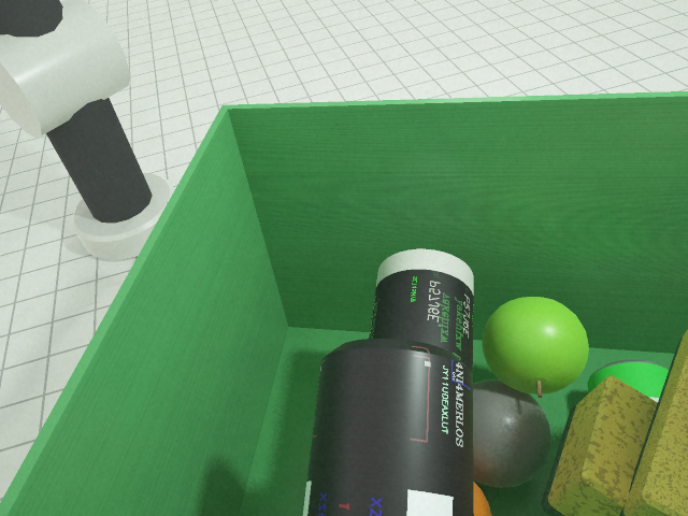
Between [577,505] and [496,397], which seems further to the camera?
[496,397]

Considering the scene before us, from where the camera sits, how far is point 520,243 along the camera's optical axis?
366 mm

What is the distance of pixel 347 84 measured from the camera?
773mm

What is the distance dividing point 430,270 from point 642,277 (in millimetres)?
158

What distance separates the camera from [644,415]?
0.941ft

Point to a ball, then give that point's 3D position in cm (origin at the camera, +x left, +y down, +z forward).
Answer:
[507,435], at (-9.7, 10.5, 32.6)

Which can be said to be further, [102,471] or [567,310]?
[567,310]

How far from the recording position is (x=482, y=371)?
428 mm

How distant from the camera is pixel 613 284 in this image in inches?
15.01

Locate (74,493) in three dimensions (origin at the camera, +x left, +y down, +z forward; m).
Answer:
(0.099, 0.087, 0.193)

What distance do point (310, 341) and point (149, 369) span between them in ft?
0.751

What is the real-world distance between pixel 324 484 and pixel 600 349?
0.308m

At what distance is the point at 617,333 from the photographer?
41.8 cm

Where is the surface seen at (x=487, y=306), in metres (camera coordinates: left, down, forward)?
(-0.109, 0.037, 0.418)

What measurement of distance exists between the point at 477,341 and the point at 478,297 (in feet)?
0.178

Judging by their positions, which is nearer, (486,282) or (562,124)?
(562,124)

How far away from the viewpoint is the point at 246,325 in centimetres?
36.9

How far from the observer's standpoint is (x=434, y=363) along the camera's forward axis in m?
0.215
